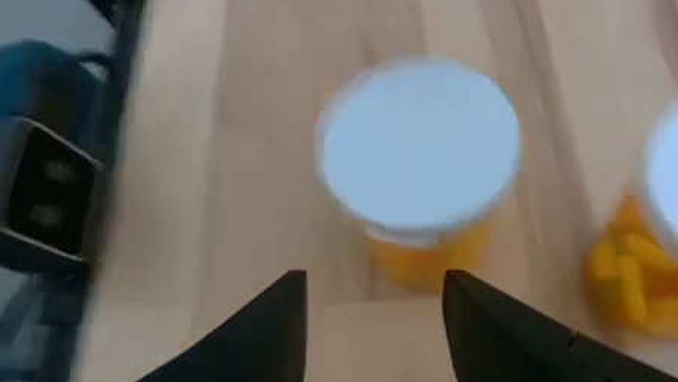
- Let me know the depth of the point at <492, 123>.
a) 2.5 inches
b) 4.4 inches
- b)
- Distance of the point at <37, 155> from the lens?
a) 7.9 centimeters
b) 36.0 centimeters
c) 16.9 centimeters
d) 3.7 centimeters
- c)
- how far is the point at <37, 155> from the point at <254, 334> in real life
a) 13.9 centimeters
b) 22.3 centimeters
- a)
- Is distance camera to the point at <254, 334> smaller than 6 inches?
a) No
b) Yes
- b)
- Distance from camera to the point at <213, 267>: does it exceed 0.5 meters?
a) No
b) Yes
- a)
